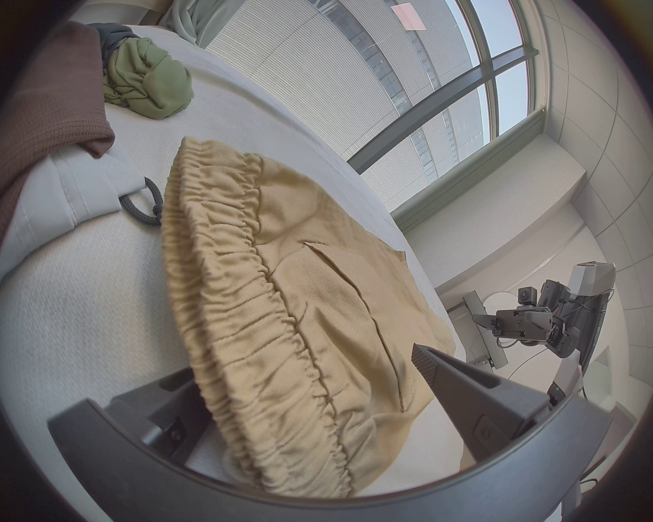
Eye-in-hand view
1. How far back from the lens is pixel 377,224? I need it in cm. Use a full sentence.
Pixel 377,224 sits 50.9 cm from the camera.
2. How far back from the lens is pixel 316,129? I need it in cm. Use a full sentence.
Pixel 316,129 sits 104.1 cm from the camera.
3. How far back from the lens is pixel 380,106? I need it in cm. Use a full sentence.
Pixel 380,106 sits 99.5 cm from the camera.
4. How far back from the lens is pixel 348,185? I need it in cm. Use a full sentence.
Pixel 348,185 sits 49.8 cm from the camera.
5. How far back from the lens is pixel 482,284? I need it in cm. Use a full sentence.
Pixel 482,284 sits 183.8 cm from the camera.
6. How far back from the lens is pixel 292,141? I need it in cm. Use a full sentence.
Pixel 292,141 sits 31.2 cm from the camera.
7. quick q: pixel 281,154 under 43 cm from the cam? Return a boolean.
True
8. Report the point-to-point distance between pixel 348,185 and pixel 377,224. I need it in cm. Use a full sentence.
distance from pixel 348,185 to pixel 377,224 is roughly 14.3 cm
